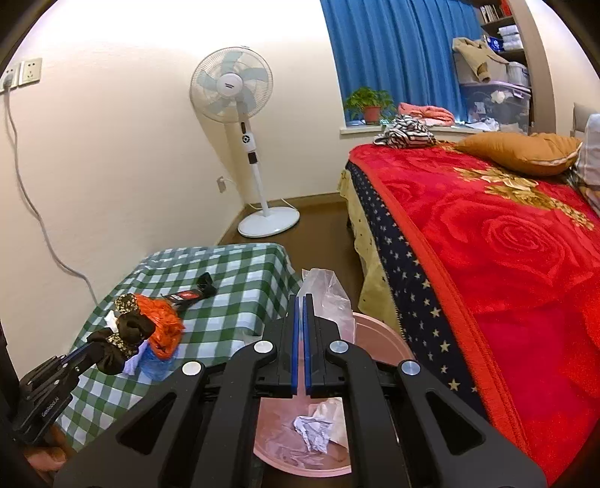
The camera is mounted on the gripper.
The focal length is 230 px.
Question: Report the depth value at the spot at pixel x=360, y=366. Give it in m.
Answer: I'd estimate 0.067m.

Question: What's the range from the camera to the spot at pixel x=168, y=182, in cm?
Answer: 82.6cm from the camera.

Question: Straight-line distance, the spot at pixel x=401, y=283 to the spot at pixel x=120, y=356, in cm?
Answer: Looks like 34.4cm.

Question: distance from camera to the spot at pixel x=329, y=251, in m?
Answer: About 1.138m.

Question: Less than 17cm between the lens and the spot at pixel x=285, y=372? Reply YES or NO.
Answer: YES

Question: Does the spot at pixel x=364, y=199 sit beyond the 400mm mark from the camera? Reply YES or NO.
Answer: YES

